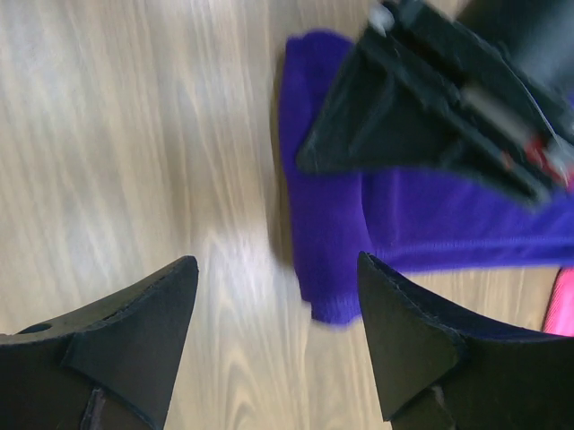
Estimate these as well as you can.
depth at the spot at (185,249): 9 inches
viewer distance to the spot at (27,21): 7 inches
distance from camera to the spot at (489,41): 5 inches
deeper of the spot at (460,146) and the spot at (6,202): the spot at (6,202)
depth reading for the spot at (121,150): 8 inches
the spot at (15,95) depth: 7 inches
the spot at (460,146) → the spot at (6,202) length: 9 inches
